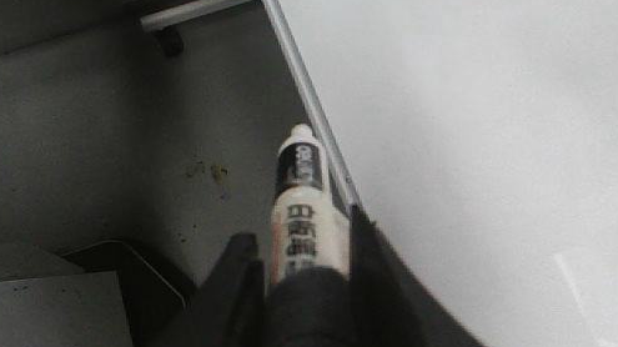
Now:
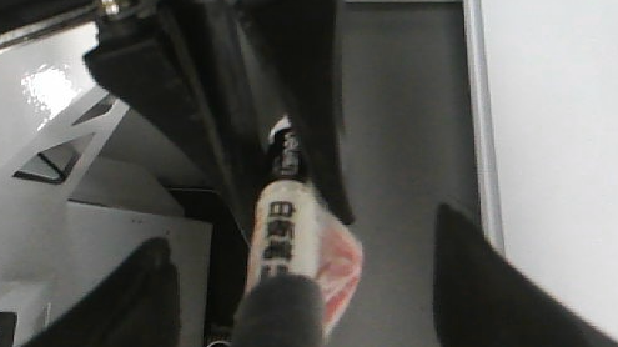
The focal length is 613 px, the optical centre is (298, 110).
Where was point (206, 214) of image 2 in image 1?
[108, 264]
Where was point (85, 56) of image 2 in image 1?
out of view
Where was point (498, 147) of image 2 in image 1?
[313, 77]
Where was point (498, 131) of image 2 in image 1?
[309, 63]
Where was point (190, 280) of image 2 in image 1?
[106, 332]
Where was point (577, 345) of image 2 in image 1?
on the gripper
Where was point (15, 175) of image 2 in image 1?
out of view
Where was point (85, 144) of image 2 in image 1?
out of view
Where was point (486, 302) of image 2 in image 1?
on the gripper
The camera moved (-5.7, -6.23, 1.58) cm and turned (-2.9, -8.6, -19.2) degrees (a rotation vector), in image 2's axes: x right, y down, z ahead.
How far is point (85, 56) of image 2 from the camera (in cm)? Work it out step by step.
Same point in image 1: out of view, so can't triangulate
Depth by eye ≈ 13.7 cm
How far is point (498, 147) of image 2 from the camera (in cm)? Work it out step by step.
Same point in image 1: (313, 77)
Lens distortion: small
Corrected for the turn = (313, 77) rotated by (2.9, 8.6, 19.2) degrees = (420, 68)
Shift in y = 68 − 147 = -79 px
Pixels from centre = 68 − 110 = -42 px
Depth = (focal length × move down − pixels from centre × move ahead) ÷ shift = (613 × (-6.23) − (-42) × 1.58) ÷ (-79) = (-3818.99 − (-66.36)) ÷ (-79) = -3752.63 ÷ (-79) = 47.5 cm
